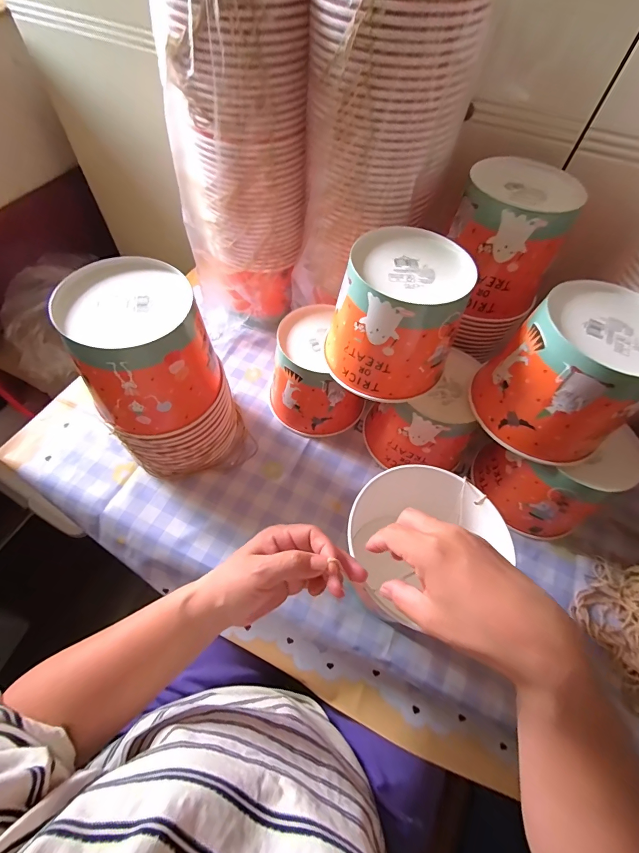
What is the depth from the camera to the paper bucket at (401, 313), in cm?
42.4
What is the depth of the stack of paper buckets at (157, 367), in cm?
44.9
